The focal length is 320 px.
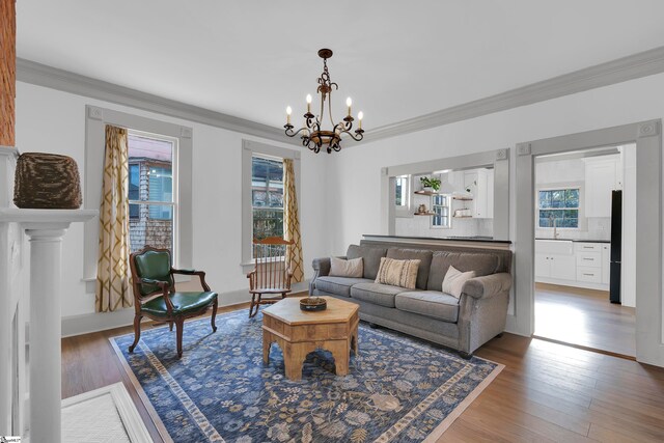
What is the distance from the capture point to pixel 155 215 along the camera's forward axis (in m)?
4.20

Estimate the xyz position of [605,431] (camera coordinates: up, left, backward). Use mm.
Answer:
(-1300, -1696, -1958)

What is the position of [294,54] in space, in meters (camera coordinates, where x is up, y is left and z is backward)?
(1.54, 0.35, -2.92)

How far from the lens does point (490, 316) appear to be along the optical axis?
10.7ft

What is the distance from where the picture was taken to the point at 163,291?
9.80 ft

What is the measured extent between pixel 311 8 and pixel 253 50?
0.79 metres

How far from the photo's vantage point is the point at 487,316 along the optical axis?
3.21 m

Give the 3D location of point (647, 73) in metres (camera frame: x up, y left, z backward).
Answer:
(1.37, -2.91, -2.91)

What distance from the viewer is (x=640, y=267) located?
2.91 meters

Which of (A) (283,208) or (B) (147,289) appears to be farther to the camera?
(A) (283,208)

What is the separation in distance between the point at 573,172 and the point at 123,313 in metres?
8.35

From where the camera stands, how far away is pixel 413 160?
4.79 m

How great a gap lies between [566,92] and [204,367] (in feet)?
14.8

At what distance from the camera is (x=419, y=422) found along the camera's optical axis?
2.02m

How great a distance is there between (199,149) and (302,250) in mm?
2363

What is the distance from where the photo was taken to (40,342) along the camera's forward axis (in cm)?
108

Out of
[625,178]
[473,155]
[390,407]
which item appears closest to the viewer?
[390,407]

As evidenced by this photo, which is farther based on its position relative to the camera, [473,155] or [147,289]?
[473,155]

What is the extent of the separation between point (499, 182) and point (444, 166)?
77 centimetres

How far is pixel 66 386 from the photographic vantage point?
2451 millimetres

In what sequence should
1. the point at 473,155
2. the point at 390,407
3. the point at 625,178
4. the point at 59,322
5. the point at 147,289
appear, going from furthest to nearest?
the point at 625,178 > the point at 473,155 > the point at 147,289 > the point at 390,407 > the point at 59,322

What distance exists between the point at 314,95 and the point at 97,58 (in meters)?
2.20
